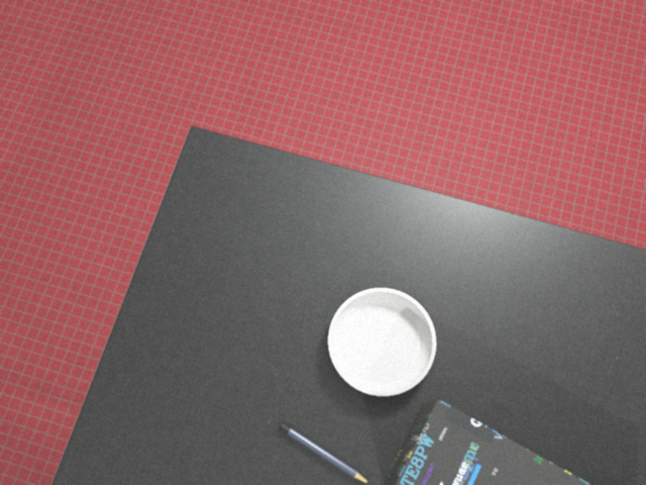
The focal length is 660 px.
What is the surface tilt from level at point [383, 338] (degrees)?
0

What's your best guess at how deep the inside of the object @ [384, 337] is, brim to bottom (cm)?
1.8

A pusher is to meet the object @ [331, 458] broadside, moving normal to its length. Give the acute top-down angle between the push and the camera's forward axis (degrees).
32

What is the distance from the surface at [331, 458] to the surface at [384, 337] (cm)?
13.9

